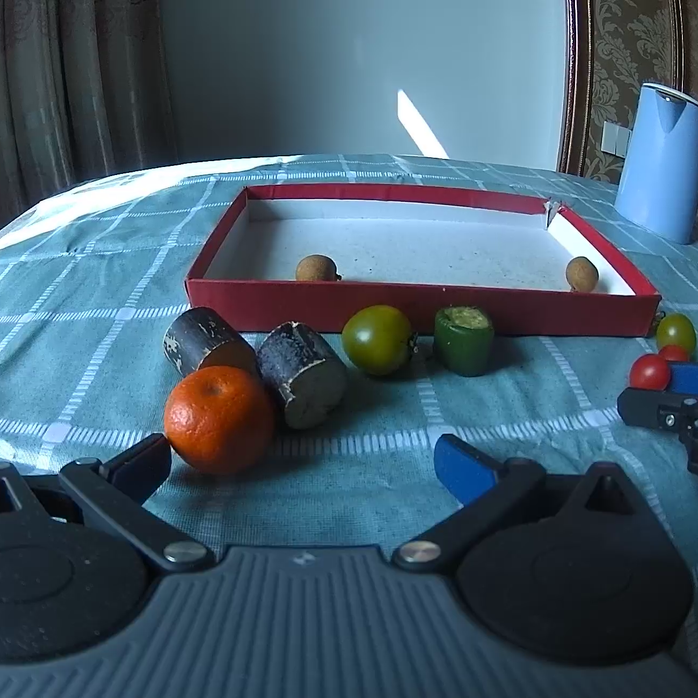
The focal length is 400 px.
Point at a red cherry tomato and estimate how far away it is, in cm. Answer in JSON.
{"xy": [644, 369], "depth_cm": 15.6}
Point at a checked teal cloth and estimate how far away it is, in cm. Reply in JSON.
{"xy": [29, 360], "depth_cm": 21.1}
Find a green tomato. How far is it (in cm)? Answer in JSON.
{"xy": [378, 337], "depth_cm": 18.2}
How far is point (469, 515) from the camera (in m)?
0.070
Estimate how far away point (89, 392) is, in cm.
19.0
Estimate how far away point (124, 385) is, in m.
0.194
